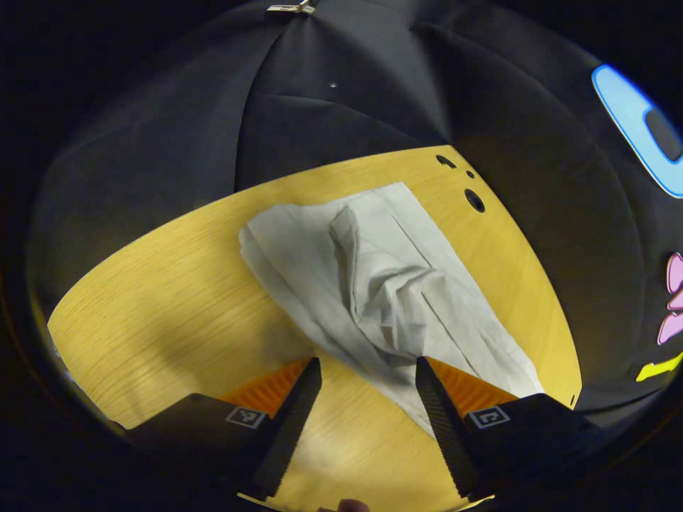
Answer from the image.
The point at [350, 358] is how far from the camera in meters? Digits only.
0.143

Give me the direct distance from the point at [449, 124] to the point at [524, 148]. Answer in meters. Digits only.
0.178

Which is closer to where the photo was taken from, the point at [408, 326] or the point at [449, 124]?
point at [408, 326]

Can you estimate how far the point at [212, 267] is from the point at [408, 326] in meters? Digits only.
0.151

How far does the point at [350, 358] sit from the point at [534, 331] in meters? Digits only.
0.350

Could you estimate how far the point at [524, 148] is from the camera in meters? Digits only.
0.278

What's the depth to the point at [534, 331] in meters? Digits only.
0.264

Depth of the point at [222, 218] from the viewer in meters? Digits only.
0.156

